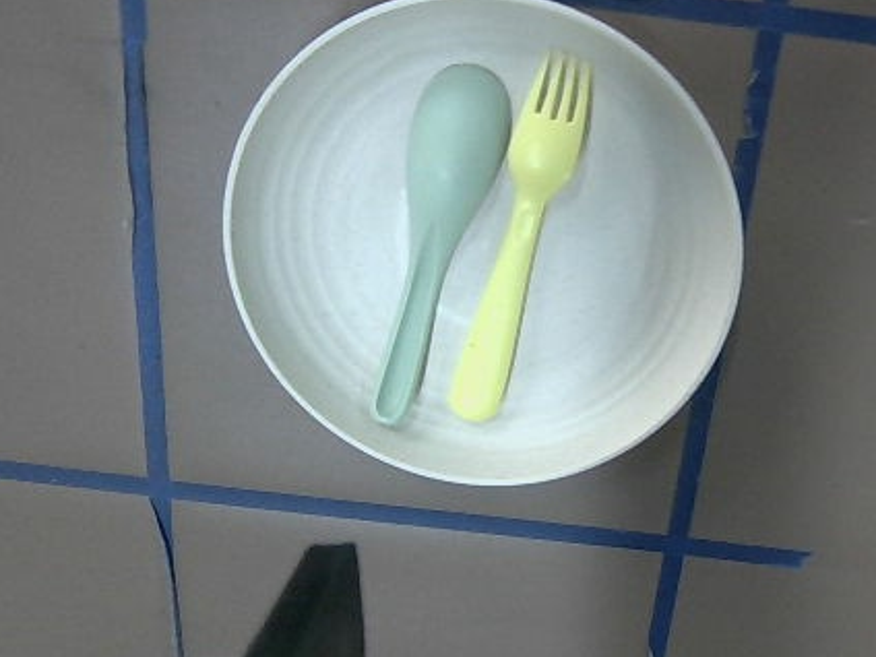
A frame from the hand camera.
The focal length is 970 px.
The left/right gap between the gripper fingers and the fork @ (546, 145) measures 1.1 inches to the left.
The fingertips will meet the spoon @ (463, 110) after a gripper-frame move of 2.4 inches to the left, 3.0 inches up and 8.9 inches forward.
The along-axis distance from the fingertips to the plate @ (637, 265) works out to 9.8 inches.
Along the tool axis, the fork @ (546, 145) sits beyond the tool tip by 8.8 inches.
